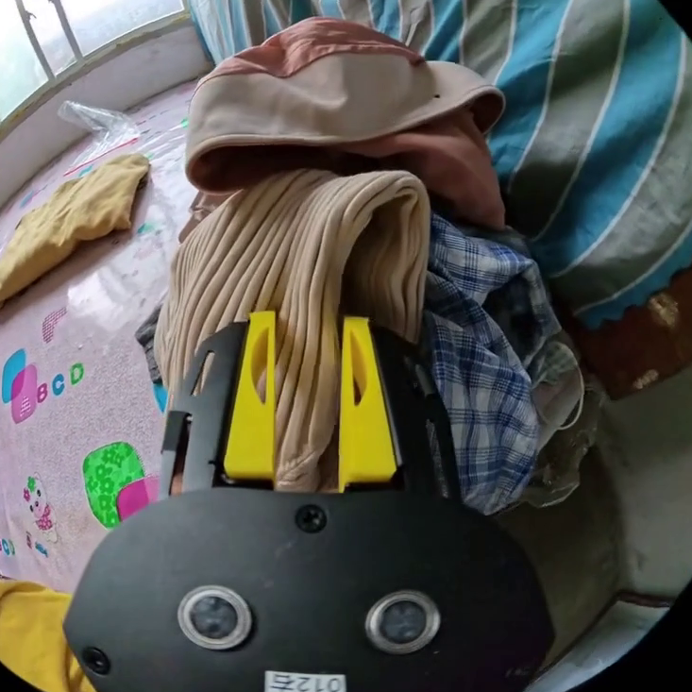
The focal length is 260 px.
Operator: Compute the depth of the point at 109,408 in camera coordinates. Use centimetres. Use a full sentence.
Robot: Measured from the camera, the point at 109,408 is 33.6 centimetres away.
Operator: Compute the depth of the point at 92,424 in camera coordinates. Use centimetres. Use a full sentence.
Robot: The scene depth at the point at 92,424 is 31.9 centimetres.
Operator: What depth would a depth sensor at the camera report for the point at 129,433, in centimetres? Use a full sentence.
Robot: The point at 129,433 lies at roughly 32.5 centimetres from the camera.
